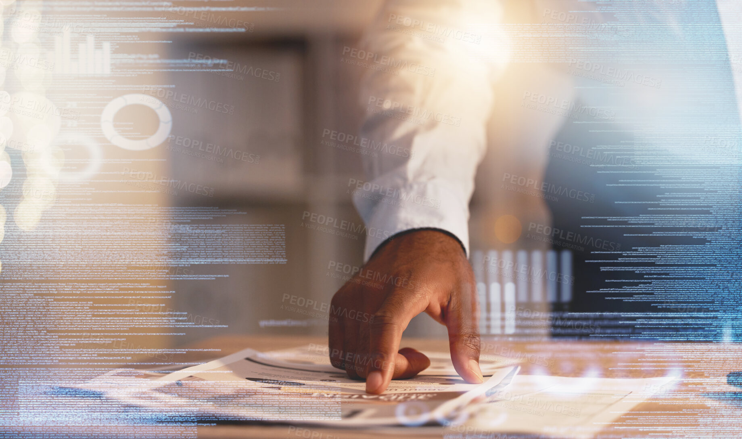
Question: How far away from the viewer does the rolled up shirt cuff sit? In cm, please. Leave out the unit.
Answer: 38.7

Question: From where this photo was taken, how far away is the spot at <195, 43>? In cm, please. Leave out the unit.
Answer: 43.9

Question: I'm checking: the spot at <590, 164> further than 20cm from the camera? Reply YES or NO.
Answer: YES

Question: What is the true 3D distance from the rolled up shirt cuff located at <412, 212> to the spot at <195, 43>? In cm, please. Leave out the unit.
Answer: 25.0

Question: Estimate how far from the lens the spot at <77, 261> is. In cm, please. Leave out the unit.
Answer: 39.0

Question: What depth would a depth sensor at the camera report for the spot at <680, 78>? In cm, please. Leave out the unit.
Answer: 40.1

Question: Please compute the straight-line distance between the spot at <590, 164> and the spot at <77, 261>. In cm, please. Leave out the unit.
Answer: 42.9

